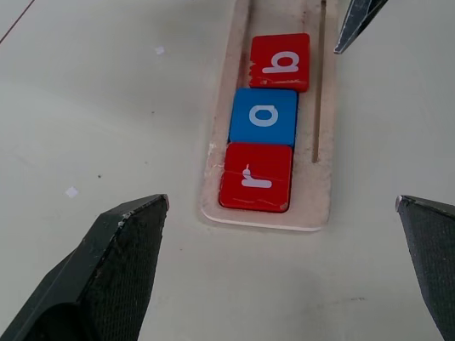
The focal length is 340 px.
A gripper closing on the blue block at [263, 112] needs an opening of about 1.2 in.
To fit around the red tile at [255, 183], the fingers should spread 1.2 in.
